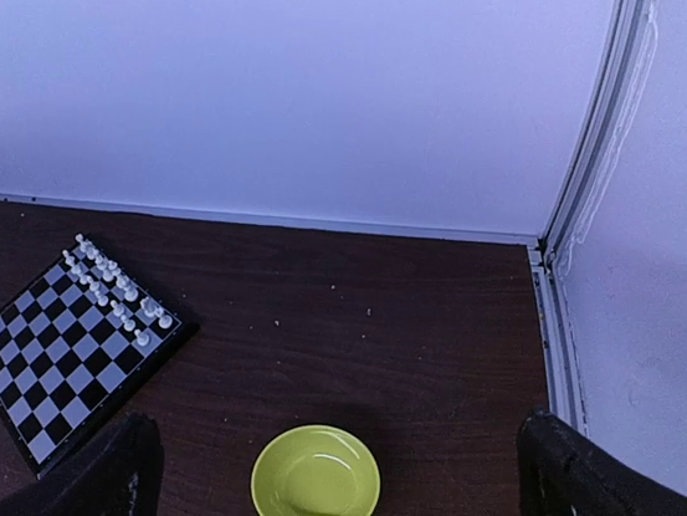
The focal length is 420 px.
[request] What distance lies between the yellow-green bowl at <314, 471> and the tips of the gripper? Tell me briefly.
[reply] Looks like 33.2 cm.
